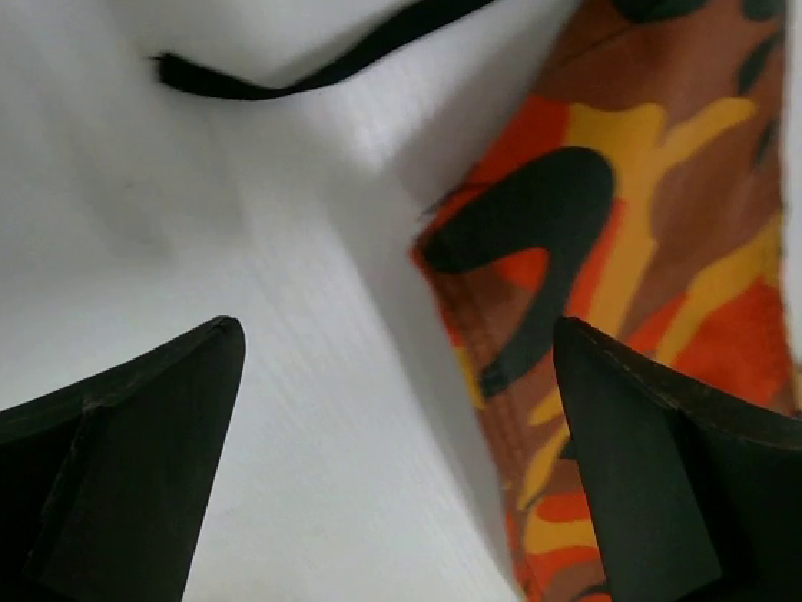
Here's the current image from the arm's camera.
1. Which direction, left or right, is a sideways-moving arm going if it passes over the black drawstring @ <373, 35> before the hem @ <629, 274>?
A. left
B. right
B
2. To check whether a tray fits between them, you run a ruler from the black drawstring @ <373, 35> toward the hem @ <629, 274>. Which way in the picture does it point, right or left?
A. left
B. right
B
